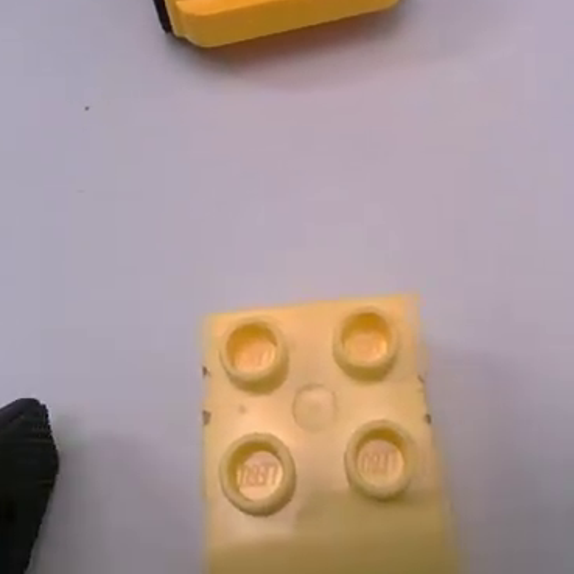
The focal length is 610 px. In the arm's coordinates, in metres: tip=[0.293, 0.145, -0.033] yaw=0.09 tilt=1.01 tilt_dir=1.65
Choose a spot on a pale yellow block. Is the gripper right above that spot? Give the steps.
Pale yellow block: at (313, 450)
Spot straight below the gripper: (345, 431)
Offset right in the image ≈ -0.004 m
Offset up in the image ≈ -0.005 m
Image right, in the arm's axes = (cos(yaw), sin(yaw)) = (cos(0.09), sin(0.09)) = (0.996, 0.090)
Image up, in the arm's axes = (-sin(yaw), cos(yaw)) = (-0.090, 0.996)
Move = offset right * image right + offset up * image up = -0.004 * (0.996, 0.090) + (-0.005) * (-0.090, 0.996) = (-0.004, -0.005) m
Goal = tip + move = (0.293, 0.145) + (-0.004, -0.005) = (0.289, 0.140) m
Distance to move = sqrt((-0.004)^2 + (-0.005)^2) = 0.006 m
Lined up (within 0.02 m)? 0.006 < 0.02, so yes
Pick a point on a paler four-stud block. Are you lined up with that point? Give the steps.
Paler four-stud block: at (316, 497)
Spot straight below the gripper: (345, 431)
Offset right in the image ≈ -0.004 m
Offset up in the image ≈ -0.011 m
Image right, in the arm's axes = (cos(yaw), sin(yaw)) = (cos(0.09), sin(0.09)) = (0.996, 0.090)
Image up, in the arm's axes = (-sin(yaw), cos(yaw)) = (-0.090, 0.996)
Move = offset right * image right + offset up * image up = -0.004 * (0.996, 0.090) + (-0.011) * (-0.090, 0.996) = (-0.003, -0.011) m
Goal = tip + move = (0.293, 0.145) + (-0.003, -0.011) = (0.290, 0.134) m
Distance to move = sqrt((-0.003)^2 + (-0.011)^2) = 0.011 m
Lined up (within 0.02 m)? 0.011 < 0.02, so yes
